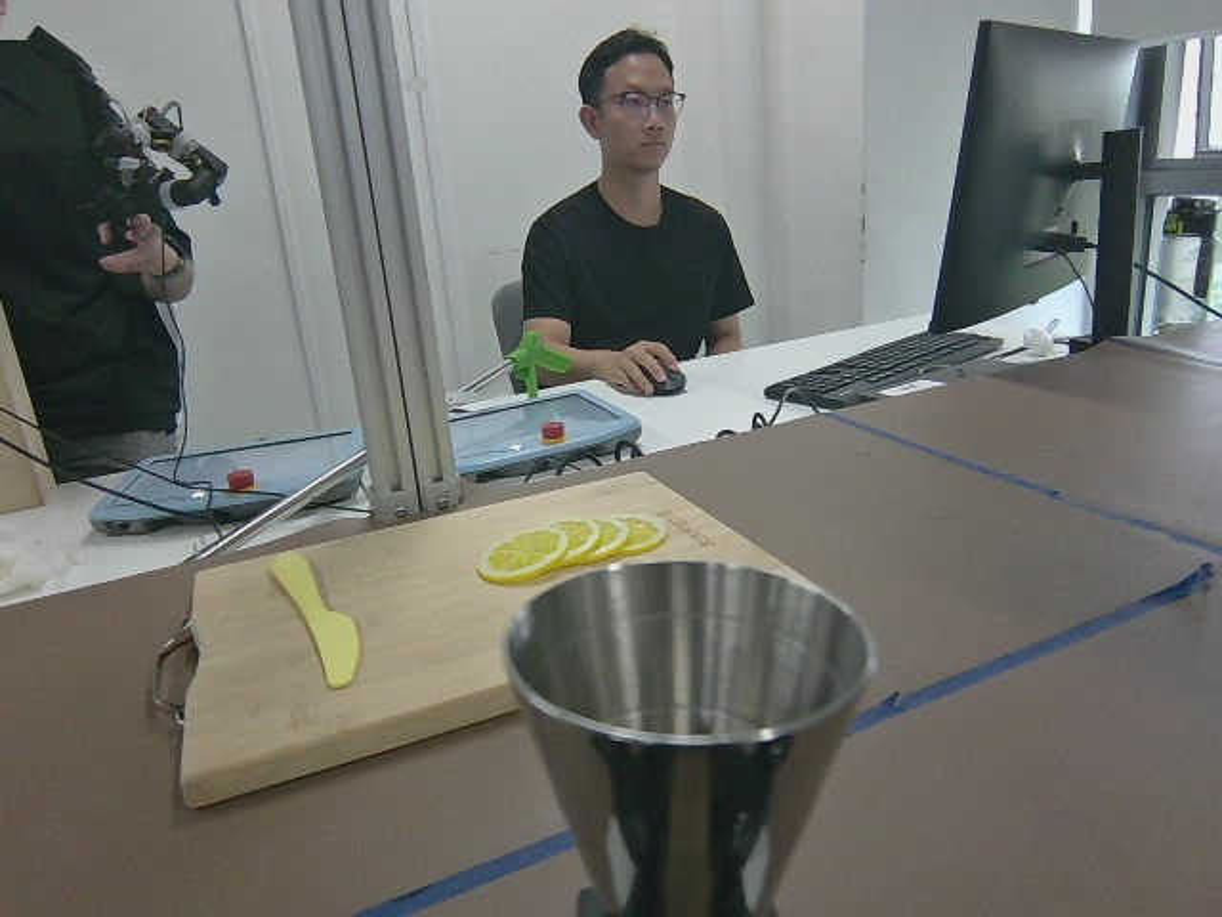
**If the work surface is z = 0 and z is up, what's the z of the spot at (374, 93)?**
304 millimetres.

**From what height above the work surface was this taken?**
256 millimetres.

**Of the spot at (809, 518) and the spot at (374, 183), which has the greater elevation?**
The spot at (374, 183).

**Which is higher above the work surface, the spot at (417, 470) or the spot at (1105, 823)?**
The spot at (417, 470).

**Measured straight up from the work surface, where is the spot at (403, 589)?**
17 millimetres.

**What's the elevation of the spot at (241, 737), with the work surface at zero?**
18 millimetres.

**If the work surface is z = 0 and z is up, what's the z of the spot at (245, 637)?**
18 millimetres.

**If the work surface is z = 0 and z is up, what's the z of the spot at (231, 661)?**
18 millimetres.

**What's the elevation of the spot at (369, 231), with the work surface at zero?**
216 millimetres.

